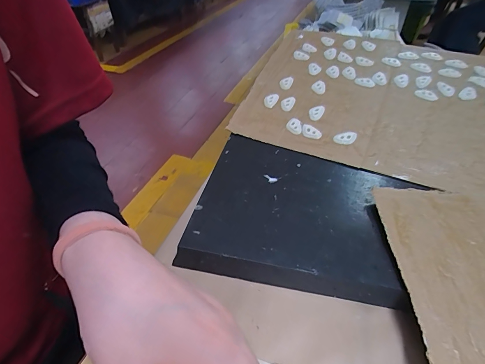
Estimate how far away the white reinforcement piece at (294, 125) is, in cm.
35.8
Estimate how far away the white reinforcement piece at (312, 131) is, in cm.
35.0
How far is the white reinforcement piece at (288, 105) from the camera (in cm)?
37.9
